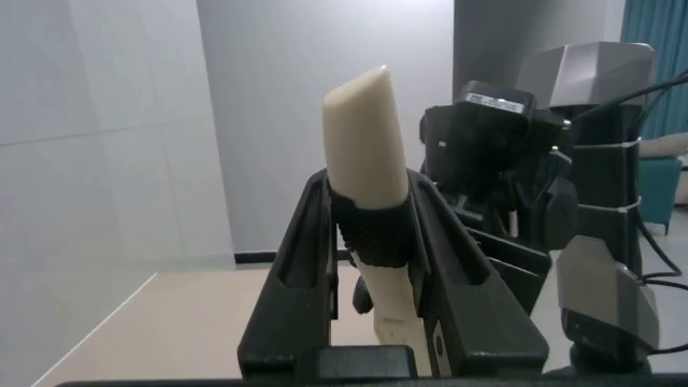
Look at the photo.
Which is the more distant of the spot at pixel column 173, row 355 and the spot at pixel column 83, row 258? spot at pixel column 83, row 258
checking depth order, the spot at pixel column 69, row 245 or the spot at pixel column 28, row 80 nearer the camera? spot at pixel column 28, row 80
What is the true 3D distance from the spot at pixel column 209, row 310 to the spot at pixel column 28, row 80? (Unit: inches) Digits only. 21.4
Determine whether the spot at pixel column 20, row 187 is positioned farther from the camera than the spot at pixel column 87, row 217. No.
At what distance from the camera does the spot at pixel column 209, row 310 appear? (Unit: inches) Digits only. 30.5
